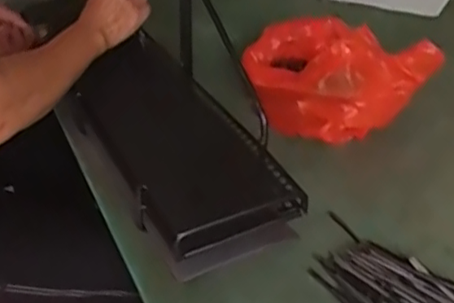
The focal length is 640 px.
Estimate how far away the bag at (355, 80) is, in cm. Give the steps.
Edge pixels: (241, 56), (412, 97)
Physical size ≈ 22.9 cm
Apparent size = sqrt((412 - 241)^2 + (97 - 56)^2) = 176 px
Distance = focal length * physical size / apparent size = 640 * 22.9 / 176 = 83.3 cm
